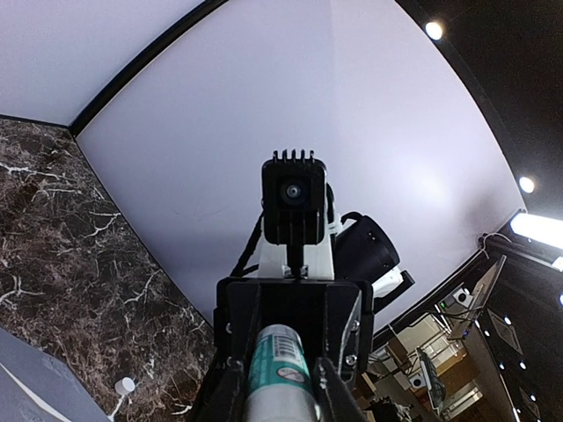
Checking: how far is the surface at (182,394) from the surface at (487,387)? (in cm) Format: JSON -> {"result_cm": 589.9}
Checking: how far is the surface at (479,378) from the surface at (21,193)? (in cm) Format: JSON -> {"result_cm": 640.3}
Checking: how far is the surface at (31,176) from the surface at (371,34)? (in cm) Format: JSON -> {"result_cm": 87.0}
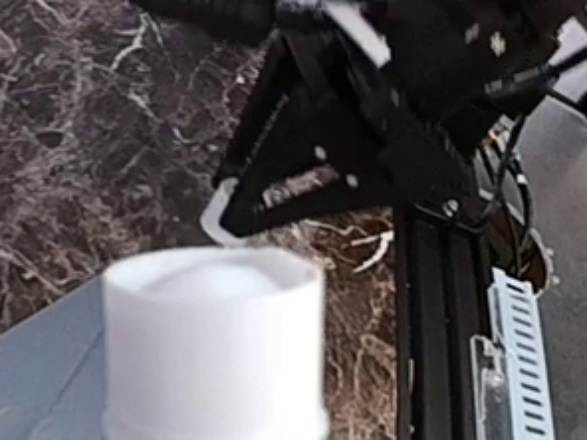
Checking: how far is the surface at (369,278) from the surface at (286,62)? (in cm) Format: JSON -> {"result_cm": 19.8}
Checking: how far is the surface at (201,266) from the surface at (486,328)? (in cm) Format: JSON -> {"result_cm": 42.8}
Checking: how far is the surface at (443,439) from the surface at (415,36)? (in cm) Format: JSON -> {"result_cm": 24.2}
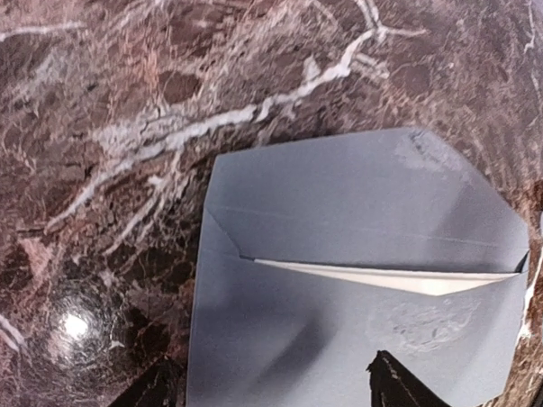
Checking: how far is the surface at (202,384) from the surface at (492,222)? (in cm) Format: JSON -> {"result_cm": 18.3}
Checking: how far is the surface at (372,136) from the surface at (353,314)? (in cm) Format: JSON -> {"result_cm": 8.0}
Checking: how far is the surface at (113,195) from the surface at (486,246)? (in cm) Format: JSON -> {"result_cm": 19.6}
